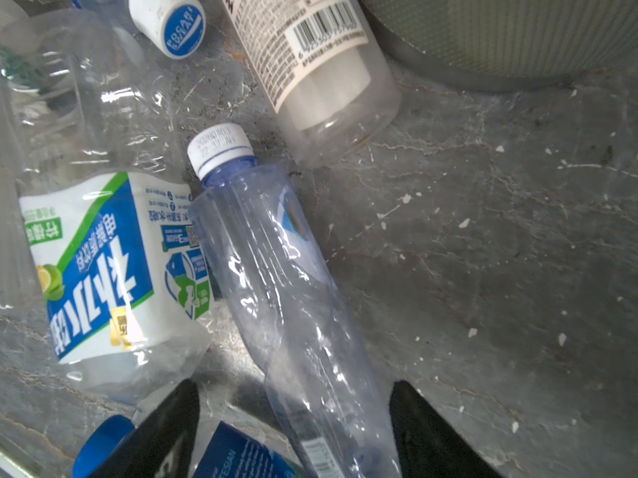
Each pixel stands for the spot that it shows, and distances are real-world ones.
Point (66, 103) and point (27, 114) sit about 2.0 cm from each other.
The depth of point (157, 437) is 6.4 cm.
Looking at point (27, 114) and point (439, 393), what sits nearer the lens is point (27, 114).
